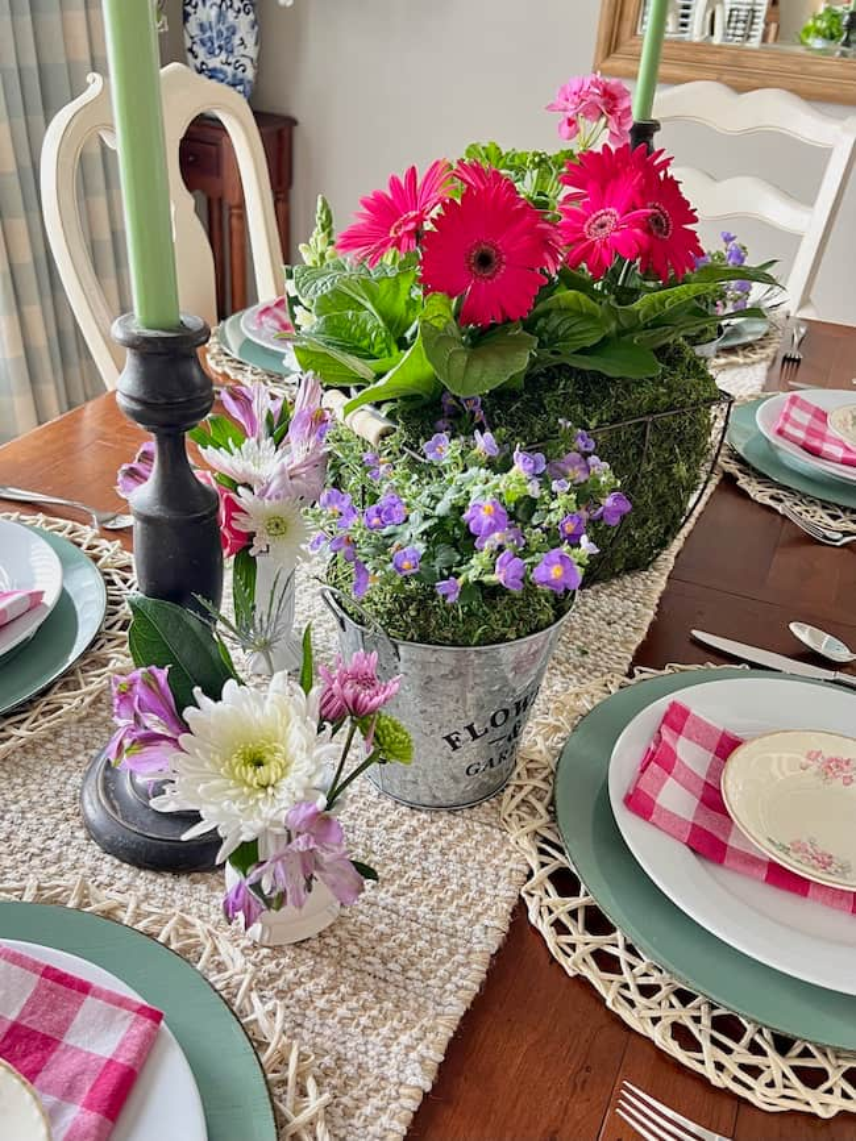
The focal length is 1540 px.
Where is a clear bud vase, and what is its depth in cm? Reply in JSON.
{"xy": [275, 616], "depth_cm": 103.3}
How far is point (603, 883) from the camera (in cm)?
92.0
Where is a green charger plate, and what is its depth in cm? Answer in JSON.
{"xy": [249, 348], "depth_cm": 153.7}
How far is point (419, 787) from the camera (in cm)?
97.4
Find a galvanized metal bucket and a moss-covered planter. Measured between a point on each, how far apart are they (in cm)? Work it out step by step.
Galvanized metal bucket: at (453, 709), depth ~ 92.8 cm
Moss-covered planter: at (620, 442), depth ~ 110.2 cm
Offset across the image ~ 21.4 cm
Depth offset = 110.2 - 92.8 = 17.4 cm
Straight-line distance = sqrt(offset across the image**2 + depth offset**2) = sqrt(21.4**2 + 17.4**2) = 27.6 cm
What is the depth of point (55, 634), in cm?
109.1
